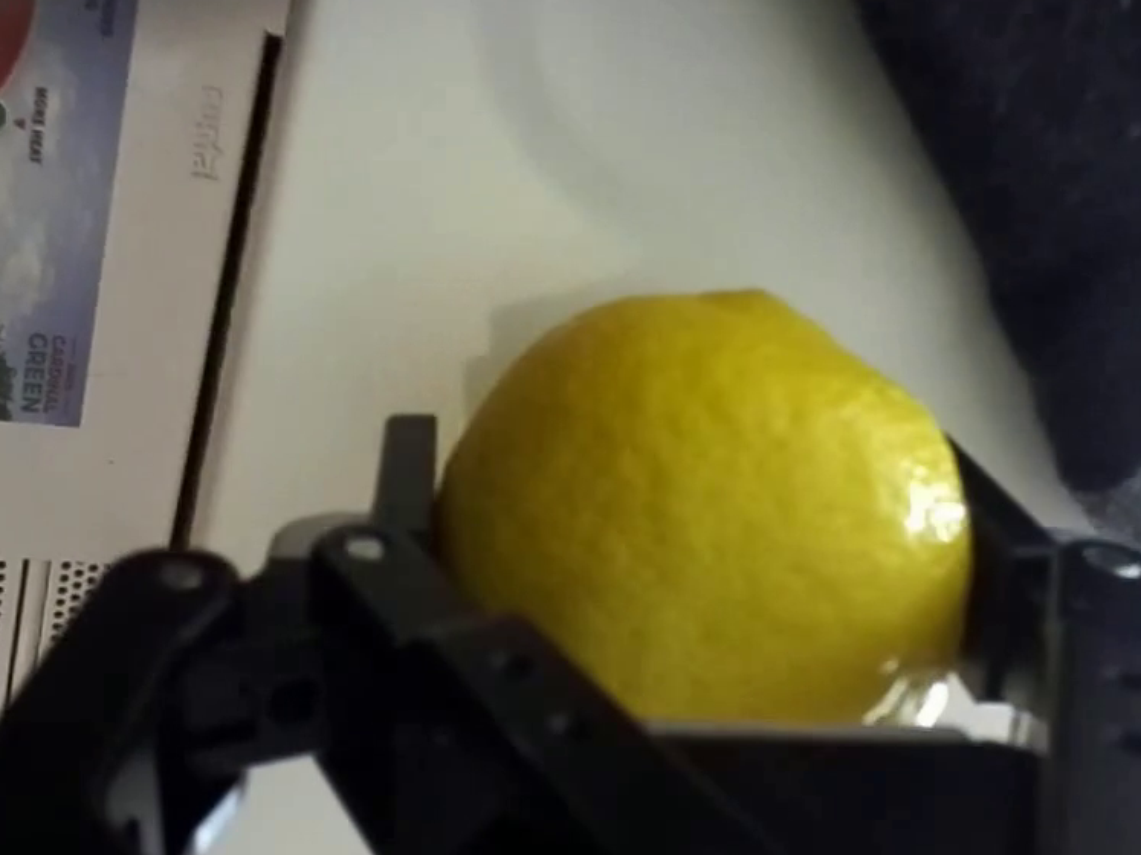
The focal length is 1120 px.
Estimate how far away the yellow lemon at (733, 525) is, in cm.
13.3
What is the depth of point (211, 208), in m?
0.332
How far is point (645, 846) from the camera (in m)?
0.073
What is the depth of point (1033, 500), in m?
0.214
